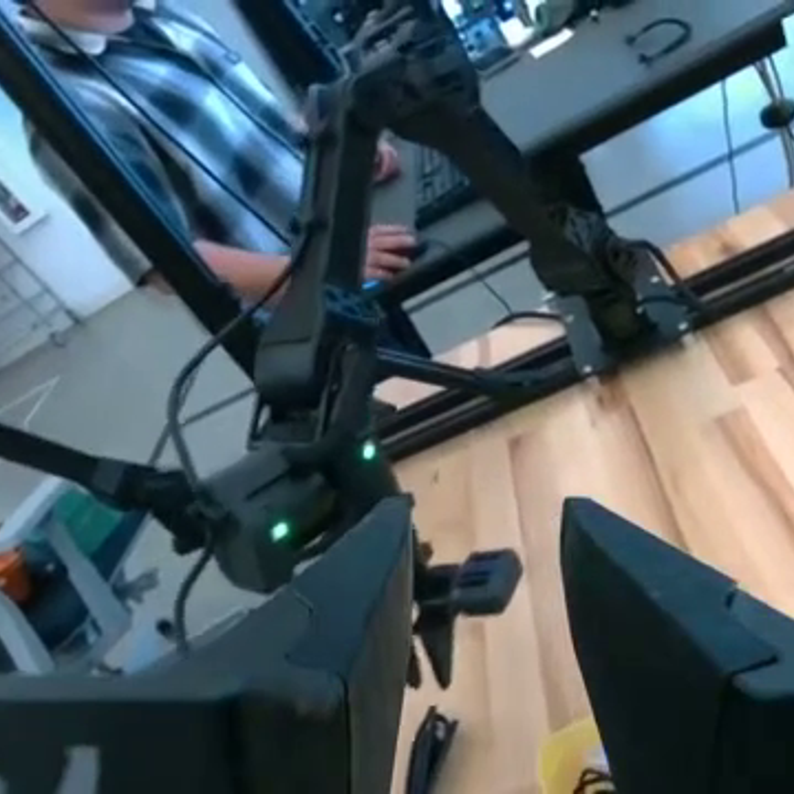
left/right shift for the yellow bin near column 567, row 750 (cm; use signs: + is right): 8
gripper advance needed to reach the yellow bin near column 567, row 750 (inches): 10
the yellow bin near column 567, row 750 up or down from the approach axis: down
